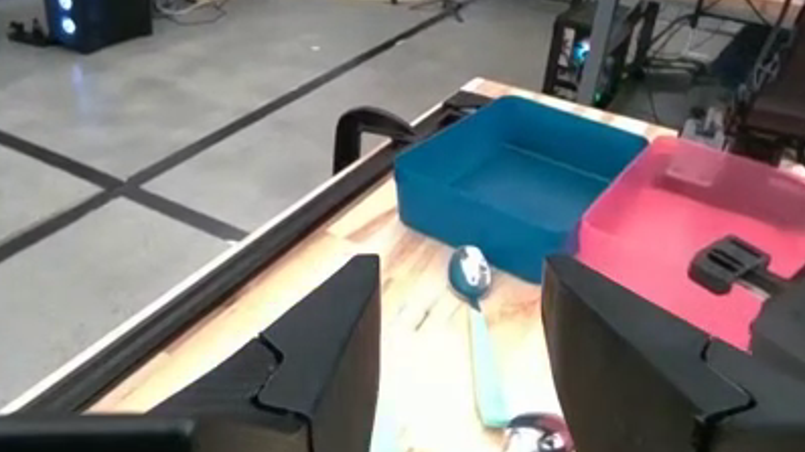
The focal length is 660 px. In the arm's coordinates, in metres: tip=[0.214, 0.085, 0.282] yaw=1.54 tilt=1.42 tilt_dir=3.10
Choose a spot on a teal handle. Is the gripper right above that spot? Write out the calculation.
Teal handle: at (491, 406)
Where the gripper would land: below the image
Error right in the image ~ 0.078 m
Error up in the image ~ 0.236 m
Image right, in the arm's axes = (cos(yaw), sin(yaw)) = (cos(1.54), sin(1.54)) = (0.031, 1.000)
Image up, in the arm's axes = (-sin(yaw), cos(yaw)) = (-1.000, 0.031)
Move = error right * image right + error up * image up = 0.078 * (0.031, 1.000) + 0.236 * (-1.000, 0.031) = (-0.234, 0.085) m
Goal = tip + move = (0.214, 0.085) + (-0.234, 0.085) = (-0.020, 0.170) m
Distance to move = sqrt((-0.234)**2 + 0.085**2) = 0.249 m
Lined up (within 0.02 m)? 0.249 >= 0.02, so no
